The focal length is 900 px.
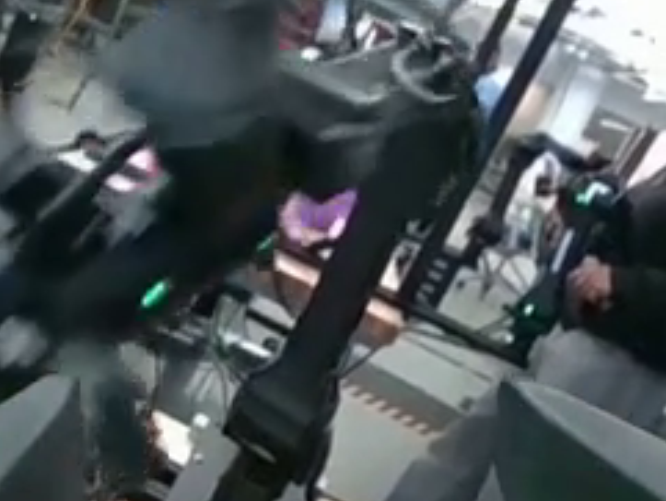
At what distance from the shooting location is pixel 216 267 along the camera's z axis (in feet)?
1.282

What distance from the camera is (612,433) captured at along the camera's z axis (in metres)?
0.092

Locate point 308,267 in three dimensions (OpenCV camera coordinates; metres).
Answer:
(-0.053, 0.032, 1.725)

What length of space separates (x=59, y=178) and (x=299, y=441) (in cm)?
44.3

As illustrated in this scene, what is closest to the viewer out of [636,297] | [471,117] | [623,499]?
[623,499]

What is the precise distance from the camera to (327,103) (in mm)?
424

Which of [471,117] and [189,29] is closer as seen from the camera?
[189,29]

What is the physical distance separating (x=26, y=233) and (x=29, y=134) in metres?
0.039

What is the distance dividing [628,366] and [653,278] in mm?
186

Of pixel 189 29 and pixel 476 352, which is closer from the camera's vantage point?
pixel 189 29

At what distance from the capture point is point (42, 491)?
8.3 centimetres

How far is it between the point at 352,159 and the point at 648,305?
1474 millimetres

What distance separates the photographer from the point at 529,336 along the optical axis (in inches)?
76.64

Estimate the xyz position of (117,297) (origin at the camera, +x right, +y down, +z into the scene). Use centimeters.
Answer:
(-8.8, 1.9, 35.7)

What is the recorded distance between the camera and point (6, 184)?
0.332 metres

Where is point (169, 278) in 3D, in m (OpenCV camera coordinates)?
(-0.070, 0.012, 0.374)

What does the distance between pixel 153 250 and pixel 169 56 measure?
8.0cm

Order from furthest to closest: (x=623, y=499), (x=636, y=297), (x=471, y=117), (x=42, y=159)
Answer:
1. (x=636, y=297)
2. (x=471, y=117)
3. (x=42, y=159)
4. (x=623, y=499)

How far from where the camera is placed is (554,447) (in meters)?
0.094

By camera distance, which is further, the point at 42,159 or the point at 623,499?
the point at 42,159

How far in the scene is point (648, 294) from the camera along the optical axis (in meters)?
1.761

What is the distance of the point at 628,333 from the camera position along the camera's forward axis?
1798mm

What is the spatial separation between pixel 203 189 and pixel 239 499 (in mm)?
462
